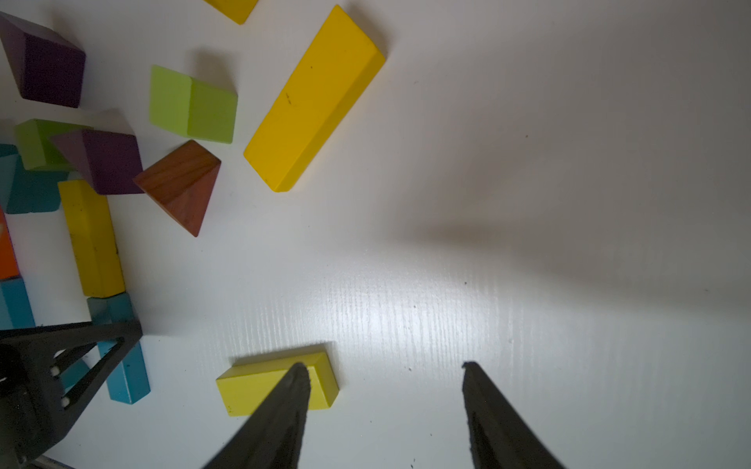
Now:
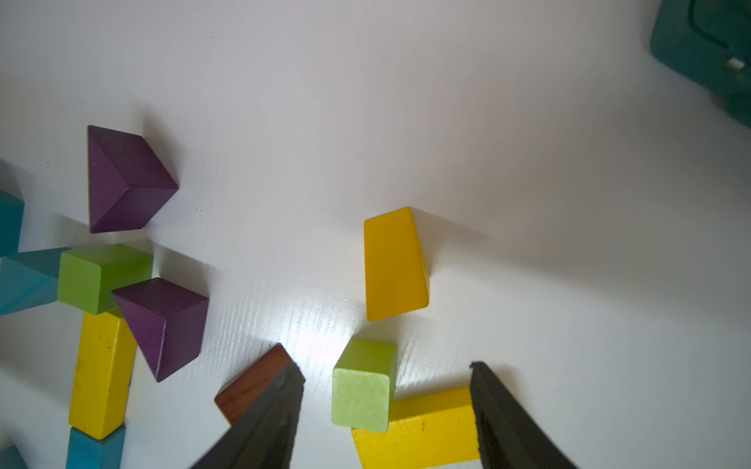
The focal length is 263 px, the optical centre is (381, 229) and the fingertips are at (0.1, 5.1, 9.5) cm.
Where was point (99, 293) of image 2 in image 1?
[42, 145]
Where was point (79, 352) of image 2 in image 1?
[68, 228]
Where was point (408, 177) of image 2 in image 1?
out of view
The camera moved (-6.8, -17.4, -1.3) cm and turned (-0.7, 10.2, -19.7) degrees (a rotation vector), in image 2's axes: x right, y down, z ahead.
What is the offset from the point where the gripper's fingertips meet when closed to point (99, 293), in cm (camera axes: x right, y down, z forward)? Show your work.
Same point in image 1: (42, 145)
Lens distortion: small
Without the rotation = (42, 145) rotated by (0.7, -10.2, 19.7) degrees = (-52, -37)
Shift in y = -37 - 293 = -330 px
Pixels from centre = -37 - 229 = -266 px
Depth = (focal length · move down - pixels from centre · move ahead) / shift = (263 · (-17.4) - (-266) · (-1.3)) / (-330) = (-4576.2 - 345.8) / (-330) = -4922 / (-330) = 14.9 cm
Right of the camera ≈ -16.0 cm
Down from the camera ≈ 3.4 cm
From the fingertips = (right, down, depth) - fingertips = (-16.0, 3.4, 14.9) - (0.1, 5.1, 9.5) = (-16.1, -1.7, 5.4) cm
Is that point where the fingertips would close? no
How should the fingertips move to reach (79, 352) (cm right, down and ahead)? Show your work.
Same point in image 1: (68, 228)
Lens distortion: small
Without the rotation = (68, 228) rotated by (0.7, -10.2, 19.7) degrees = (-51, 79)
Shift in y = 79 - 352 = -273 px
Pixels from centre = 79 - 229 = -150 px
Depth = (focal length · move down - pixels from centre · move ahead) / shift = (263 · (-17.4) - (-150) · (-1.3)) / (-273) = (-4576.2 - 195) / (-273) = -4771.2 / (-273) = 17.5 cm
Right of the camera ≈ -20.1 cm
Down from the camera ≈ 7.6 cm
From the fingertips = (right, down, depth) - fingertips = (-20.1, 7.6, 17.5) - (0.1, 5.1, 9.5) = (-20.2, 2.5, 8.0) cm
Is that point where the fingertips would close? no
